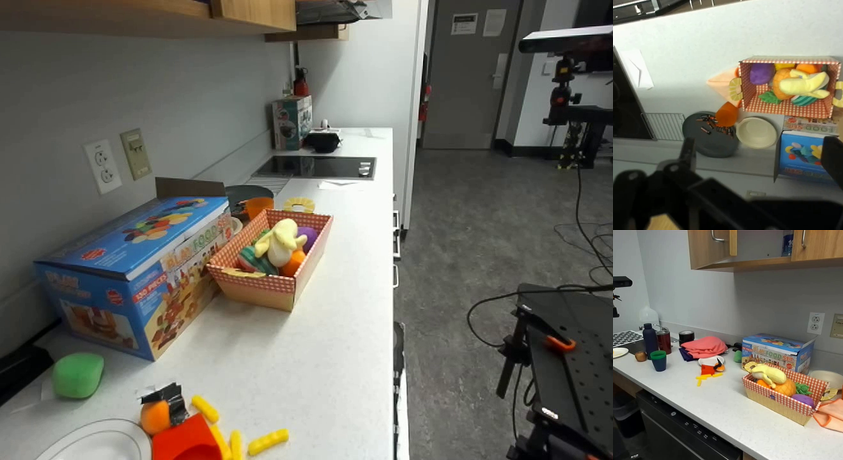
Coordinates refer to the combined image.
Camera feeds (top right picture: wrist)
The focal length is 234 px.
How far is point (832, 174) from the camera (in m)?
0.145
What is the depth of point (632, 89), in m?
1.045
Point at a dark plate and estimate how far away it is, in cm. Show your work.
Pixel: (711, 143)
Edge pixels: (686, 118), (734, 153)
Apparent span = √((734 - 686)² + (153 - 118)²) = 59 px
Physical span ≈ 25.7 cm
Distance = focal length × physical span / apparent span = 234 × 25.7 / 59 = 101.9 cm
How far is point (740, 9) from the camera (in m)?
0.695
